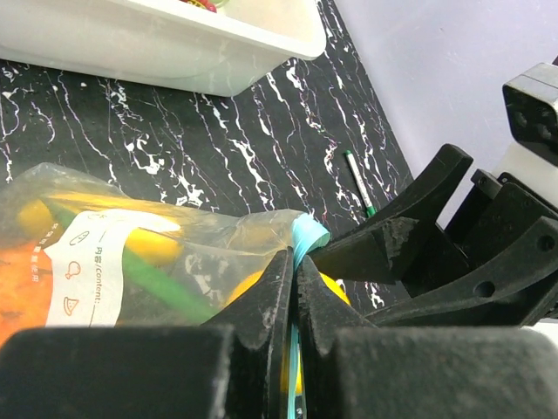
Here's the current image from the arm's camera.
1. Which of the surface at x=257, y=296 and the surface at x=228, y=35 is the camera farther from?
surface at x=228, y=35
2. Where along the depth axis is the surface at x=129, y=87, counting from the camera, in inches? Leave out the unit.
16.3
3. what depth is the surface at x=305, y=102 at
(in inches) Leave out the unit.
23.8
